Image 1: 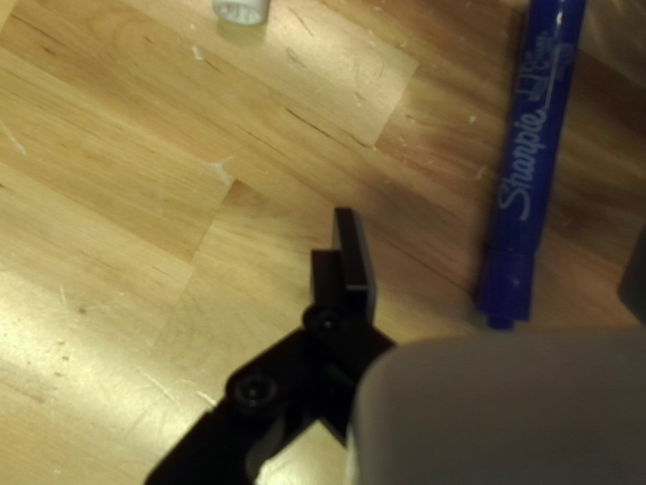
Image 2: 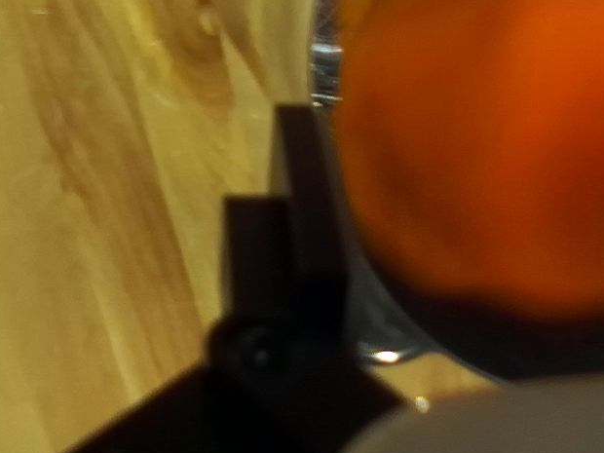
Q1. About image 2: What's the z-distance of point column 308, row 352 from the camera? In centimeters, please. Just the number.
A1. 10.4

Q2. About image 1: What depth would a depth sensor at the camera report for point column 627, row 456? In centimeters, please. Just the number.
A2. 6.3

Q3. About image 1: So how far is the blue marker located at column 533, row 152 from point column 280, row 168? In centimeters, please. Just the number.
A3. 8.8

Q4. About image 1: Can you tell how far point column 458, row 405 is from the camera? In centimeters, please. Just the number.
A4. 6.9

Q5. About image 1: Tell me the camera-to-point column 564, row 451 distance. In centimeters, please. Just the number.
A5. 6.3

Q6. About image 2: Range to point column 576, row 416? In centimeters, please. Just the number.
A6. 8.0

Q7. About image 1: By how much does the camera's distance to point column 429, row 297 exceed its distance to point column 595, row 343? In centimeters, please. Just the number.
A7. 10.2

